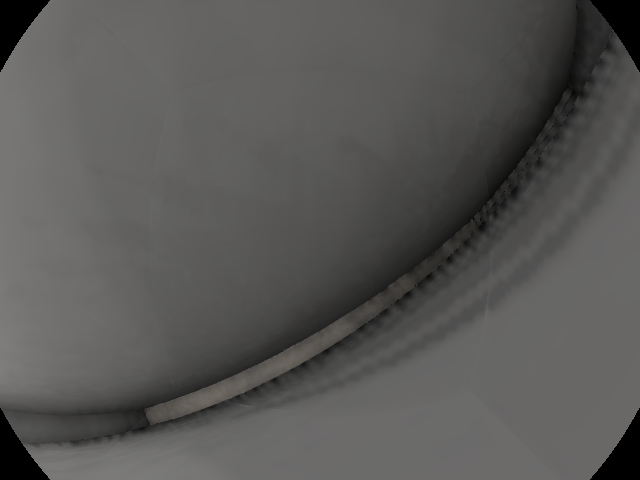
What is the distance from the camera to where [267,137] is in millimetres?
85

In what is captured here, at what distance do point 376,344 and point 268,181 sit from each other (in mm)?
131

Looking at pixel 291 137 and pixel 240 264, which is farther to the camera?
pixel 240 264

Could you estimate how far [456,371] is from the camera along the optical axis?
3.2cm

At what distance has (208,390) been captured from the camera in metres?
0.810

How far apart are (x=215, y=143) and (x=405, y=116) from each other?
0.380 ft

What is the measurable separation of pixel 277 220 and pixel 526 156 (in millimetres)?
1873

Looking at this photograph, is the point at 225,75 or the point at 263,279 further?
the point at 263,279

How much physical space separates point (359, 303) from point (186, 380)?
0.803 meters

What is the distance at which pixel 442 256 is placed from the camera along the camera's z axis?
1411 mm

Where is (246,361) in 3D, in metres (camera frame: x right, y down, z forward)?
(-0.249, 0.411, 0.629)

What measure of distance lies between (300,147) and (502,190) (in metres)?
1.956

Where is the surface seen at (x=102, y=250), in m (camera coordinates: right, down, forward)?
(-0.105, 0.005, 0.068)

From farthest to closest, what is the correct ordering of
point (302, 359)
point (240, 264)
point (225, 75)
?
point (302, 359), point (240, 264), point (225, 75)

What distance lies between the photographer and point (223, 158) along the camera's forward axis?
0.263 feet

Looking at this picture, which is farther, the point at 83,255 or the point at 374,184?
the point at 374,184

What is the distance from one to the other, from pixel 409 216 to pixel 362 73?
0.256 meters

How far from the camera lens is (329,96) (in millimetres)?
83

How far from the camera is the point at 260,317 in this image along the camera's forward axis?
28.8cm

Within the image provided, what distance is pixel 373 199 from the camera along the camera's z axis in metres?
0.191

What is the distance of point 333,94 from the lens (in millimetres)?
83

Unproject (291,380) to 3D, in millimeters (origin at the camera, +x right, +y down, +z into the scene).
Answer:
(-40, 198, 261)

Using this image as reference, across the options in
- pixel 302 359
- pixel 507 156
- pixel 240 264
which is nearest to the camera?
pixel 240 264
